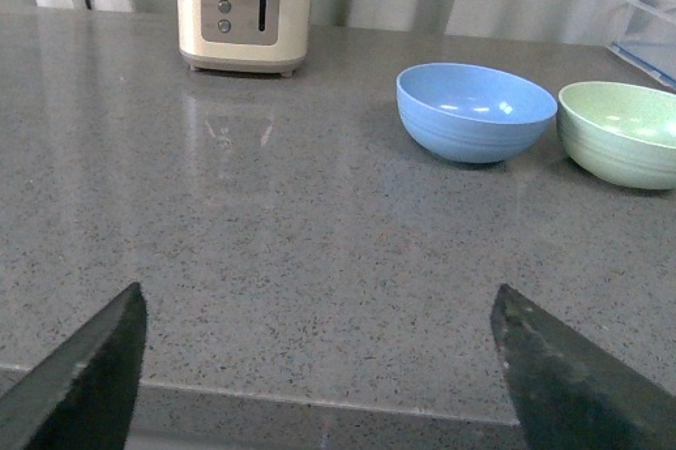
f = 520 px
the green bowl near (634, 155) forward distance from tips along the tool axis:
10.8 inches
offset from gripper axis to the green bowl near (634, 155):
right by 10.7 inches / down by 4.0 inches
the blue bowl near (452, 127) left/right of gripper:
right
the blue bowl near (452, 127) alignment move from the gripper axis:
right by 5.4 inches / down by 3.5 inches
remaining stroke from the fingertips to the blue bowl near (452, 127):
11.8 inches
